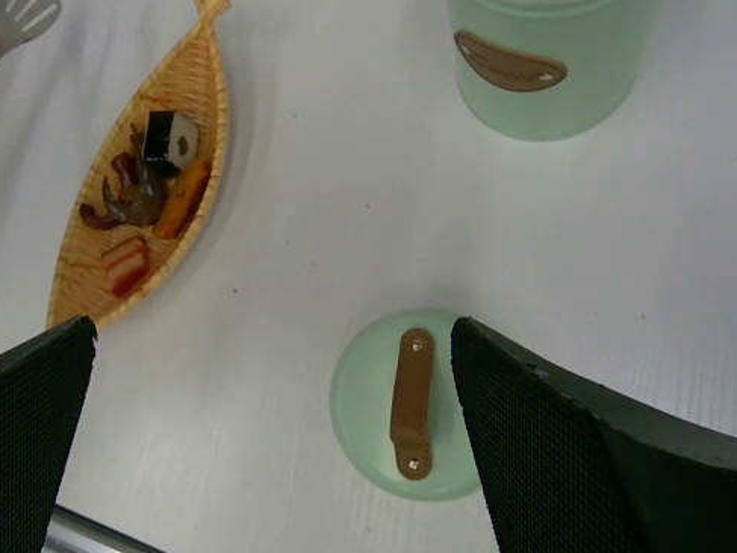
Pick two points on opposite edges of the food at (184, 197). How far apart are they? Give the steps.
Real size: about 6.3 cm
Endpoints: (164, 238), (203, 159)
Apparent size = sqrt((203 - 164)^2 + (238 - 159)^2) = 88 px
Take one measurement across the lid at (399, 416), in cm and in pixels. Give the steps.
Real size: about 10.0 cm
Endpoints: (386, 317), (411, 497)
Apparent size = sqrt((411 - 386)^2 + (497 - 317)^2) = 182 px
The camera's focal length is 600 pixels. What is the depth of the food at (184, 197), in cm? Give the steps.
Depth = focal length * real size / apparent size = 600 * 6.3 / 88 = 43.0 cm
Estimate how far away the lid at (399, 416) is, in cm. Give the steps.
Depth = focal length * real size / apparent size = 600 * 10.0 / 182 = 33.0 cm
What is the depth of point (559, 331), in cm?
33.8
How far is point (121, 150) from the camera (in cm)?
44.7
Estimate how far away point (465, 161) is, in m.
0.379
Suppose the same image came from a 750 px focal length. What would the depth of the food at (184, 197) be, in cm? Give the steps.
Depth = focal length * real size / apparent size = 750 * 6.3 / 88 = 53.7 cm
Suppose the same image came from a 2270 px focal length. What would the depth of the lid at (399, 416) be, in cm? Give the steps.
Depth = focal length * real size / apparent size = 2270 * 10.0 / 182 = 124.7 cm
